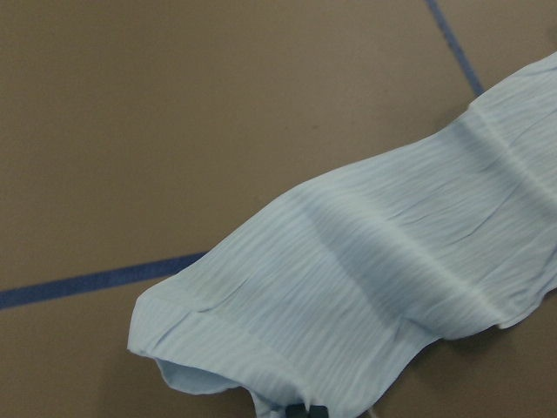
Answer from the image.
<question>Compute the depth of the spot at pixel (250,296) in camera coordinates. Use cm.</question>
<answer>21.7 centimetres</answer>
<question>For this image, determine the depth of the spot at pixel (291,321). Use cm.</question>
<answer>21.7 centimetres</answer>
<question>How far away from the viewer does the spot at pixel (343,374) sit? Use cm.</question>
<answer>21.1 centimetres</answer>
<question>How far does the camera sit from the spot at pixel (76,132)? Use cm.</question>
<answer>25.5 centimetres</answer>
